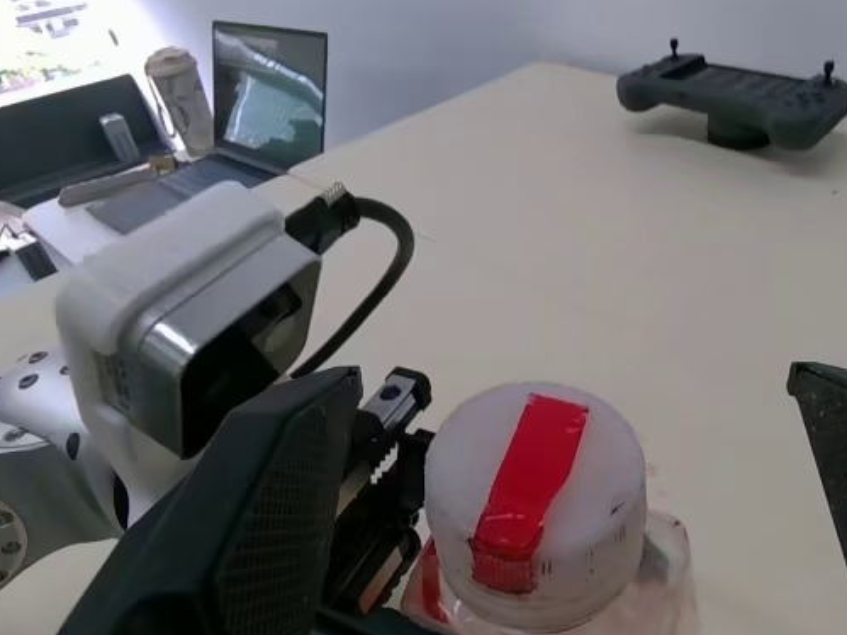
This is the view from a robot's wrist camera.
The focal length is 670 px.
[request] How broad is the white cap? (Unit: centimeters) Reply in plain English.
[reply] roughly 3.4 cm
